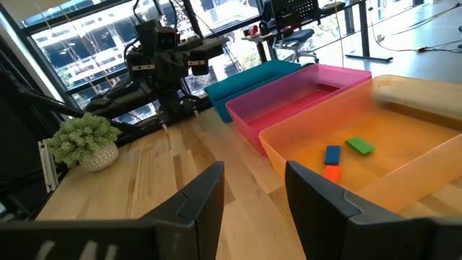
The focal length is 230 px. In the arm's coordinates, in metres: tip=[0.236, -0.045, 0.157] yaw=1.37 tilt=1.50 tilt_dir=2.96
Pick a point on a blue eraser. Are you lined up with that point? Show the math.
Blue eraser: at (333, 150)
Spot straight below the gripper: below the image
Offset right in the image ≈ 0.098 m
Offset up in the image ≈ 0.229 m
Image right, in the arm's axes = (cos(yaw), sin(yaw)) = (cos(1.37), sin(1.37)) = (0.199, 0.980)
Image up, in the arm's axes = (-sin(yaw), cos(yaw)) = (-0.980, 0.199)
Move = offset right × image right + offset up × image up = 0.098 × (0.199, 0.980) + 0.229 × (-0.980, 0.199) = (-0.205, 0.142) m
Goal = tip + move = (0.236, -0.045) + (-0.205, 0.142) = (0.031, 0.097) m
Distance to move = √((-0.205)² + 0.142²) = 0.249 m
Lined up (within 0.02 m)? 0.249 ≥ 0.02, so no
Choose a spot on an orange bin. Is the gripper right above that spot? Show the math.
Orange bin: at (400, 111)
Spot straight below the gripper: below the image
Offset right in the image ≈ 0.238 m
Offset up in the image ≈ 0.289 m
Image right, in the arm's axes = (cos(yaw), sin(yaw)) = (cos(1.37), sin(1.37)) = (0.199, 0.980)
Image up, in the arm's axes = (-sin(yaw), cos(yaw)) = (-0.980, 0.199)
Move = offset right × image right + offset up × image up = 0.238 × (0.199, 0.980) + 0.289 × (-0.980, 0.199) = (-0.236, 0.291) m
Goal = tip + move = (0.236, -0.045) + (-0.236, 0.291) = (0.000, 0.246) m
Distance to move = √((-0.236)² + 0.291²) = 0.375 m
Lined up (within 0.02 m)? 0.375 ≥ 0.02, so no
